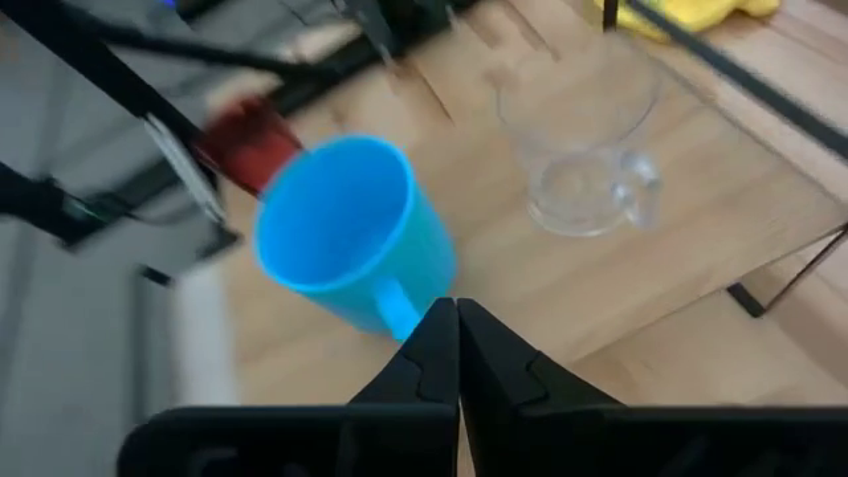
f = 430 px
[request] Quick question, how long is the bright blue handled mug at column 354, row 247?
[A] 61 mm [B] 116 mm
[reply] B
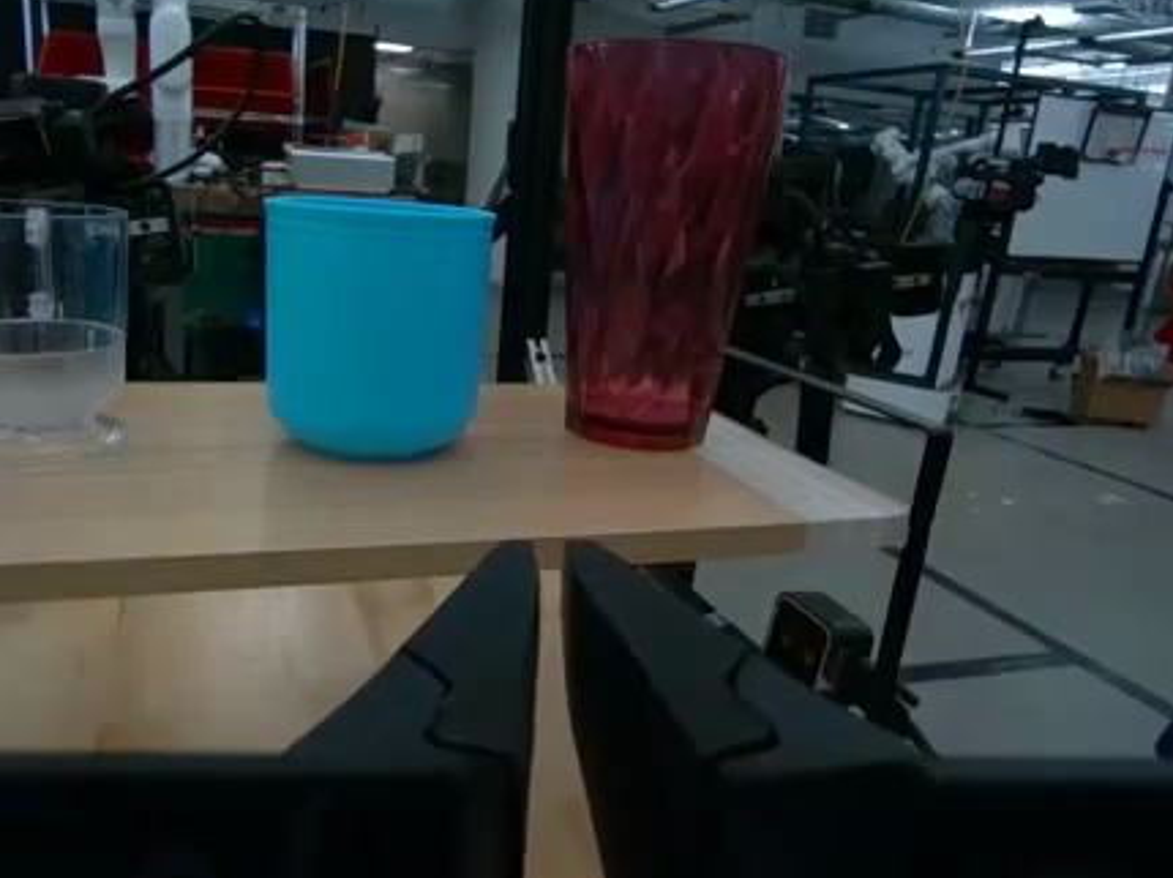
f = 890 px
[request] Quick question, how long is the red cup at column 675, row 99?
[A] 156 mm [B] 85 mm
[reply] A
